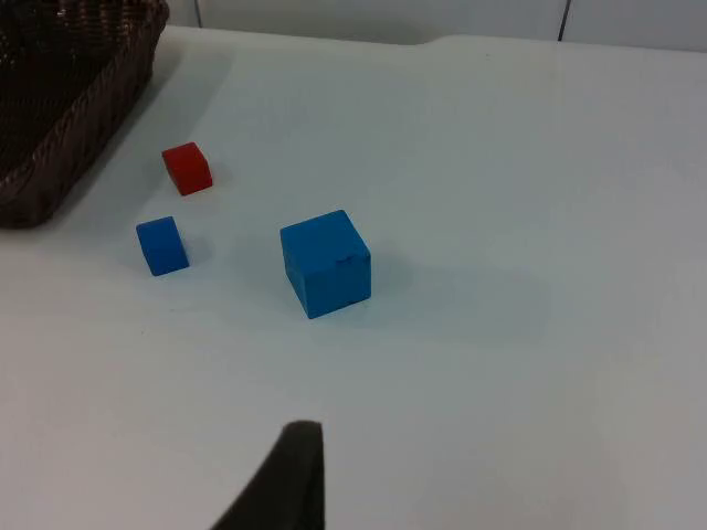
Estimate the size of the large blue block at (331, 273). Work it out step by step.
Actual size ≈ 6.8 cm
Edges: (313, 217), (343, 307)
Size in pixels = √((343 − 313)² + (307 − 217)²) = 95 px
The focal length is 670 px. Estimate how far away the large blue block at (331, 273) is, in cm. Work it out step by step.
Depth = focal length × actual size / size in pixels = 670 × 6.8 / 95 = 48.0 cm
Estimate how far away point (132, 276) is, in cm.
51.3
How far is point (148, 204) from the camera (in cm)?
56.5
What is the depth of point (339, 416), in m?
0.432
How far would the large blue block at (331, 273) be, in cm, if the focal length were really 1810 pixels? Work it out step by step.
Depth = focal length × actual size / size in pixels = 1810 × 6.8 / 95 = 129.6 cm
